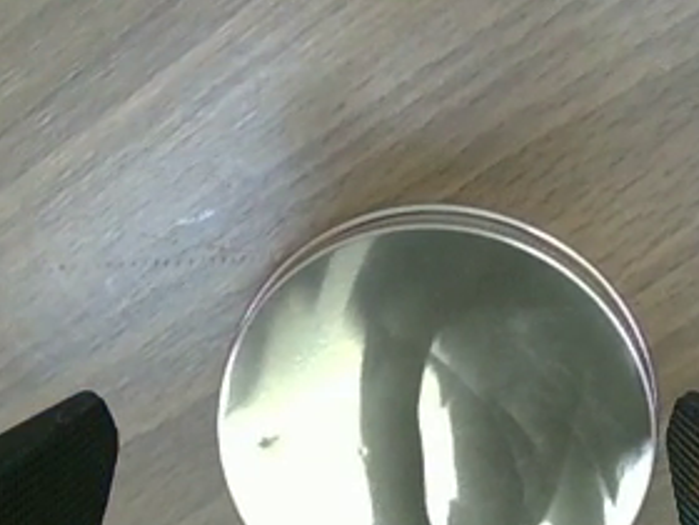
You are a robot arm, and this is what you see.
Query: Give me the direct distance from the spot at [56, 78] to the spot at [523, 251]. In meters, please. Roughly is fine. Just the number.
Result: 0.09
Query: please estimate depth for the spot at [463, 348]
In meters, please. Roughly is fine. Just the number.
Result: 0.18
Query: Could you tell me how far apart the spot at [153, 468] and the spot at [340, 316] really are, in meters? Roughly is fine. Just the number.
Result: 0.06
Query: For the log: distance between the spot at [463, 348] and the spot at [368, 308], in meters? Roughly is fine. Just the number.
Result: 0.02
